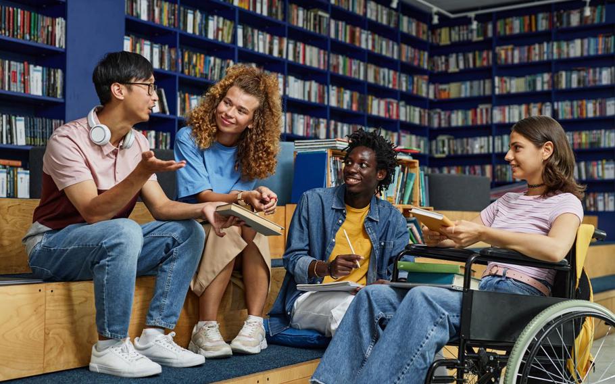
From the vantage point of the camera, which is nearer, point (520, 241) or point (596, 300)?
point (520, 241)

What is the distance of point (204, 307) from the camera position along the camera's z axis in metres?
2.14

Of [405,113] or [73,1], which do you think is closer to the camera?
[73,1]

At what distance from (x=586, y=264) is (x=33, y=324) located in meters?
3.68

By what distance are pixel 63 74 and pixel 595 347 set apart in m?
3.83

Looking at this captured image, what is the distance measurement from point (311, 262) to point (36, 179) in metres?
1.80

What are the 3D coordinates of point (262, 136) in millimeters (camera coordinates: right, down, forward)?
(-159, -198, 2375)

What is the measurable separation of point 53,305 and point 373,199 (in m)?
1.13

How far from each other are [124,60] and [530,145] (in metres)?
1.23

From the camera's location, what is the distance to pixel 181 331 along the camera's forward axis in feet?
7.17

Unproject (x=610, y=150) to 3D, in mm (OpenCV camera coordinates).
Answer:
(3397, -466, 7512)

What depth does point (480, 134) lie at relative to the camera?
27.6ft

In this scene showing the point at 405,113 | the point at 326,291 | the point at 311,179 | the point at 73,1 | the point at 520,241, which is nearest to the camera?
the point at 520,241

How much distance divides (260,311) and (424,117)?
259 inches

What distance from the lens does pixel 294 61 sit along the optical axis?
21.8 feet

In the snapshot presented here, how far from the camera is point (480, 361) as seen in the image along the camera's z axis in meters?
1.62

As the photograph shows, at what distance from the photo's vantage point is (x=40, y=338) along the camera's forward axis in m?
1.81

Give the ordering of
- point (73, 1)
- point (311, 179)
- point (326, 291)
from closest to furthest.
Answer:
point (326, 291) < point (311, 179) < point (73, 1)

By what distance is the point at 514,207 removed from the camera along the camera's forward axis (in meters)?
2.02

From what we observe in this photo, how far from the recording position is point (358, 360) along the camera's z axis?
173 centimetres

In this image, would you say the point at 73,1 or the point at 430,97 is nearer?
the point at 73,1

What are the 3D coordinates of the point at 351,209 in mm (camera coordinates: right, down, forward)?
(158, 62, 2396)

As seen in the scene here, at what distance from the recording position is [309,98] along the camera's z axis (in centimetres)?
685
